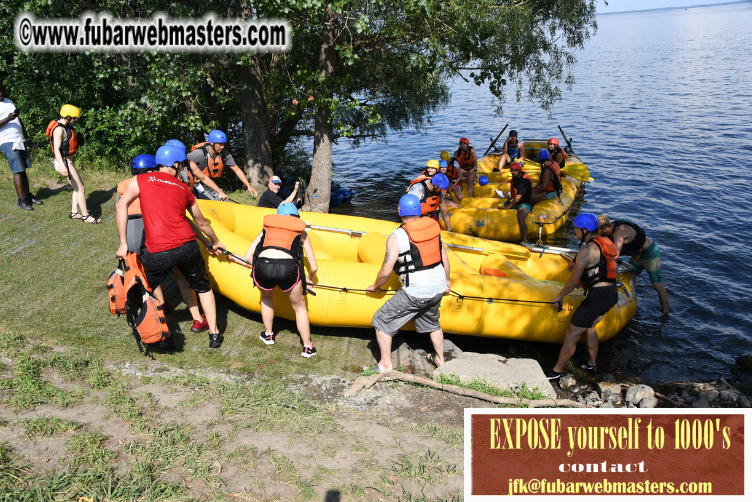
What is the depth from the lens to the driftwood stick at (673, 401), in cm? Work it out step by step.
Edge pixels: (655, 394), (687, 407)
Actual span parallel to the image plane ≈ 39.4 cm
Apparent span = sqrt((687 - 655)^2 + (407 - 394)^2) = 35 px
Focal length ≈ 520 px
Distance from the camera = focal length * actual span / apparent span = 520 * 39.4 / 35 = 585.4 cm
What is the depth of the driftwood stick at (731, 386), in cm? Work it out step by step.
Edge pixels: (719, 375), (742, 395)
Actual span parallel to the image plane ≈ 36.8 cm
Apparent span = sqrt((742 - 719)^2 + (395 - 375)^2) = 30 px
Distance from the camera = focal length * actual span / apparent span = 520 * 36.8 / 30 = 637.9 cm
